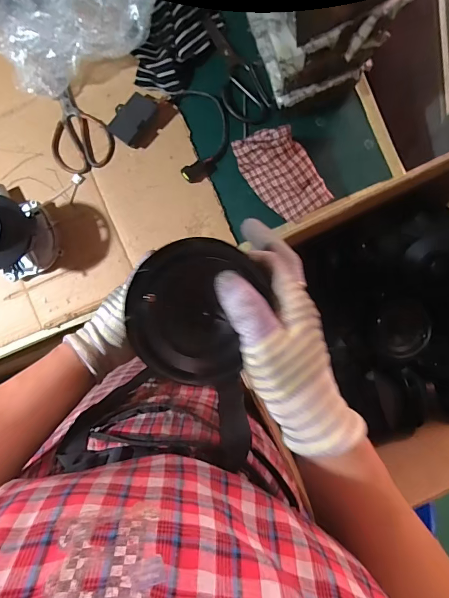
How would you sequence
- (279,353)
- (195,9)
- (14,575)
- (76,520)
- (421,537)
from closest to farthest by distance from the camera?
(14,575), (76,520), (279,353), (421,537), (195,9)

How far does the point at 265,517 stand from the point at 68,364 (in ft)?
0.817

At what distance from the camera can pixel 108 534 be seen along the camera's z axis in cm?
16.5

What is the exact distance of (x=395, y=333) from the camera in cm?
60.3

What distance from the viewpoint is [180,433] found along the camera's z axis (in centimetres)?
34.9

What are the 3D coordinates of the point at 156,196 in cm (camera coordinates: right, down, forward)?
(-12.0, -18.1, 62.8)

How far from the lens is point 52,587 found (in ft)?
0.463

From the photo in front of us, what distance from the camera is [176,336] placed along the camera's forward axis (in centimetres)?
25.0

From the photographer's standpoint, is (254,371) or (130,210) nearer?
(254,371)

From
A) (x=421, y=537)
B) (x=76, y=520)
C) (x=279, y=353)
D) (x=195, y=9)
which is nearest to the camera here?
(x=76, y=520)

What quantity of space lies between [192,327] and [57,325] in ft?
1.496

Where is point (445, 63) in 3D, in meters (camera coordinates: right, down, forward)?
(0.457, -0.488, 0.740)

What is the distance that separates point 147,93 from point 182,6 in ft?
0.512

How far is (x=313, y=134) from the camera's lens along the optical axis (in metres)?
0.633

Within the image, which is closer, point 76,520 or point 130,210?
point 76,520

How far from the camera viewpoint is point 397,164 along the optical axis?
63.9cm

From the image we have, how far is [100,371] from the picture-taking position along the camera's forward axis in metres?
0.390

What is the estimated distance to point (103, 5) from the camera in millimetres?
555

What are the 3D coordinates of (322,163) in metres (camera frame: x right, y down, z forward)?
(0.174, -0.242, 0.638)

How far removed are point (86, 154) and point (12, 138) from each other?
136mm

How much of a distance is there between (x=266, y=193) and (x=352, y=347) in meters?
0.304

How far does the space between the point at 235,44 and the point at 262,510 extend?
0.708 meters

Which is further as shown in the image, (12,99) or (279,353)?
(12,99)
